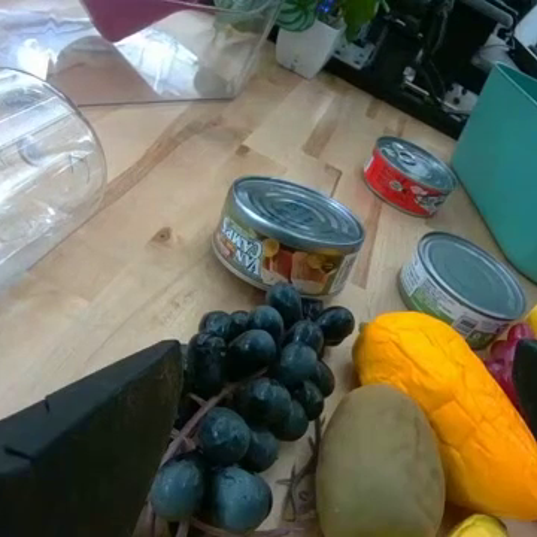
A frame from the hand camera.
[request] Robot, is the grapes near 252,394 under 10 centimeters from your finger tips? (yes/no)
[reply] Yes
